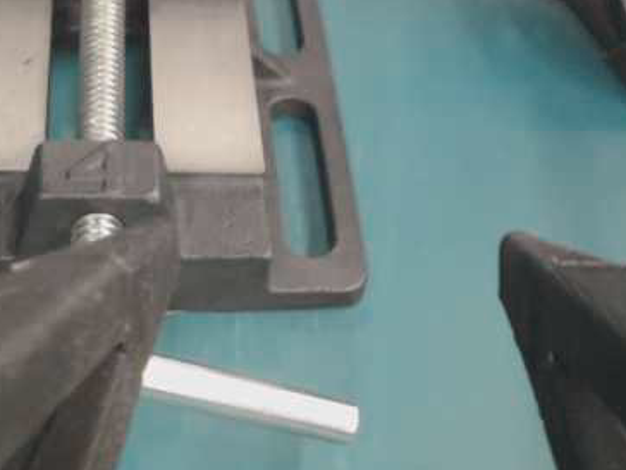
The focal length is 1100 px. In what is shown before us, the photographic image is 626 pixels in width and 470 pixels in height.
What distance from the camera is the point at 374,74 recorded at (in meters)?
0.422

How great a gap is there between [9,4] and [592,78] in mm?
229

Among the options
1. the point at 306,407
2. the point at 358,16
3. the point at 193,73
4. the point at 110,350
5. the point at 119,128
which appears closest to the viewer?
the point at 110,350

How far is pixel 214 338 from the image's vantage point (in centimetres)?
33.9

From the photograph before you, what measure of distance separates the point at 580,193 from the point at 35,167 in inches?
7.92

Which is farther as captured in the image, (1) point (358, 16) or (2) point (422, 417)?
(1) point (358, 16)

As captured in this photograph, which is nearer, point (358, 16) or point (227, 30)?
point (227, 30)

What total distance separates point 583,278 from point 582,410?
0.059 feet

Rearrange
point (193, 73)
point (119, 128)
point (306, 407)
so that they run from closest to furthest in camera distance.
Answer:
point (306, 407), point (119, 128), point (193, 73)

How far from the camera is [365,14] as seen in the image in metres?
0.443

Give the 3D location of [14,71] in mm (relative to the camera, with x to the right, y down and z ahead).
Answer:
(-96, -52, 351)

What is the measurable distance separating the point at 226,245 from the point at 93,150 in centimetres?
4.9

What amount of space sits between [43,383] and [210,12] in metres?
0.286

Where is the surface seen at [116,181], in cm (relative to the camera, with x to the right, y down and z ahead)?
(-5.3, -1.4, 29.8)

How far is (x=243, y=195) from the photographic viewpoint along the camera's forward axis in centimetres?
33.6

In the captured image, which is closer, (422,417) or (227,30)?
(422,417)

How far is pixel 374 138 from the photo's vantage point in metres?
0.401

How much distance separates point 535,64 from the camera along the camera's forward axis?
442 millimetres

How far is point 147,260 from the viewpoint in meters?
0.152

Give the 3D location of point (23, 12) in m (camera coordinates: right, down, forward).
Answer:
(-0.098, -0.075, 0.368)

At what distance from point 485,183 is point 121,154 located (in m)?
0.149

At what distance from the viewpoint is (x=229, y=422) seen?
0.322m

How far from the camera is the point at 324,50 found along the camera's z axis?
0.415 metres
